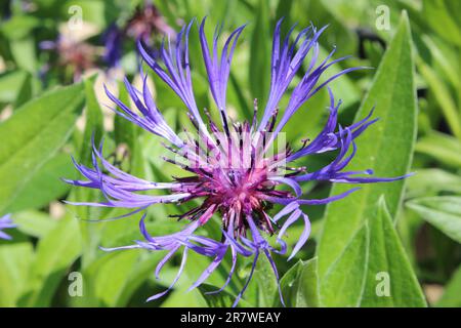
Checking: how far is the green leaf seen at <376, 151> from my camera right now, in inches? 8.3
